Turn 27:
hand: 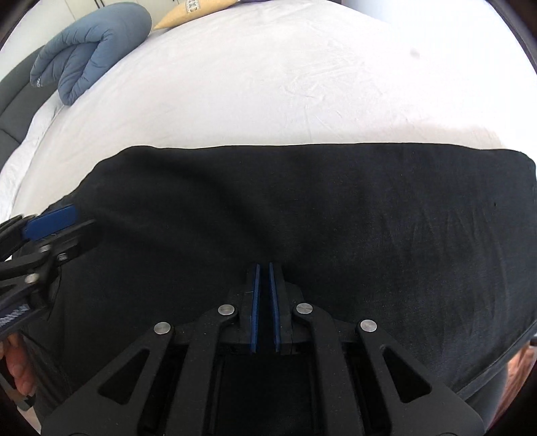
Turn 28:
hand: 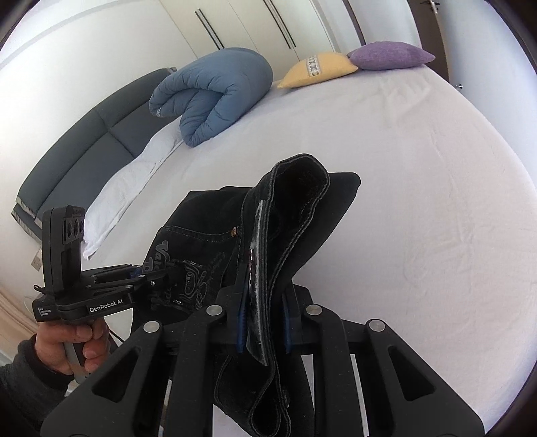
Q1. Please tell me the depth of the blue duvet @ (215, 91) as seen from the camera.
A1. around 87.5 cm

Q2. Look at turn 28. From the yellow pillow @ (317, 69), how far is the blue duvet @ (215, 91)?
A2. around 52.9 cm

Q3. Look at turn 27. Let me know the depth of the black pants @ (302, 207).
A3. around 13.2 cm

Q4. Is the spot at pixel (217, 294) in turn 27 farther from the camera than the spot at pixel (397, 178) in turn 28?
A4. no

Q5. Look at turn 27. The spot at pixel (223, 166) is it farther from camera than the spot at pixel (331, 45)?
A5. no

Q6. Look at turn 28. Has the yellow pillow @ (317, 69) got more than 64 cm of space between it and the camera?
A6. yes

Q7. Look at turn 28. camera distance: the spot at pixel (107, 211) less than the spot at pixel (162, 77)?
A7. yes

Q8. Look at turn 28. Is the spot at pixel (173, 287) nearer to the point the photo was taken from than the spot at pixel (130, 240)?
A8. yes

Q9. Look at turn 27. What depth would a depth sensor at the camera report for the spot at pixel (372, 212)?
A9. around 12.6 cm

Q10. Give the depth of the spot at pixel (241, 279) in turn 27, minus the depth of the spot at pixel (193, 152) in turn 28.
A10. -79.8 cm

